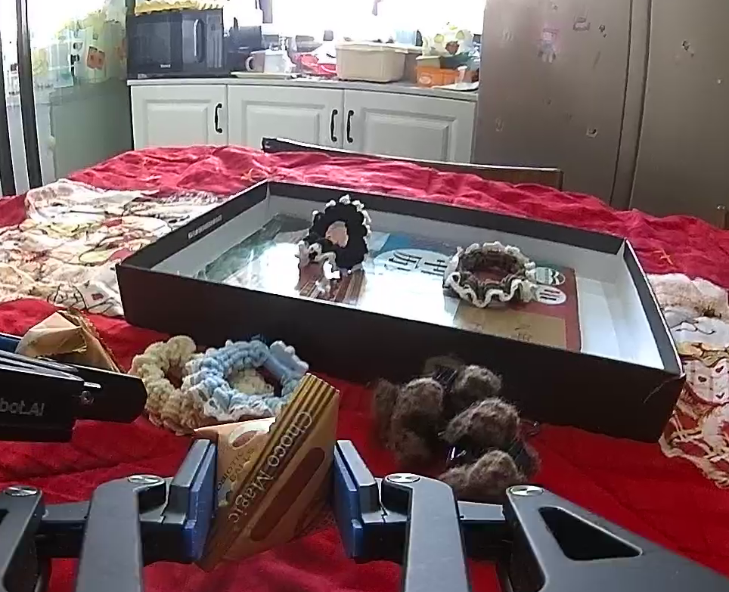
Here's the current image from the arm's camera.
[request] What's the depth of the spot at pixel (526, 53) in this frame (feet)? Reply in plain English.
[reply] The camera is 4.3 ft from the spot at pixel (526, 53).
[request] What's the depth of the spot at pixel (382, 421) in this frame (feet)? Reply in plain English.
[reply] The camera is 0.8 ft from the spot at pixel (382, 421).
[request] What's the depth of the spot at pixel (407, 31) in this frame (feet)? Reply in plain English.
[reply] The camera is 6.5 ft from the spot at pixel (407, 31).
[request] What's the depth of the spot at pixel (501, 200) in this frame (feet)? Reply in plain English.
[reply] The camera is 2.1 ft from the spot at pixel (501, 200).
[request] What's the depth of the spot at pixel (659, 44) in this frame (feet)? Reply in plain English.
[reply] The camera is 4.0 ft from the spot at pixel (659, 44).
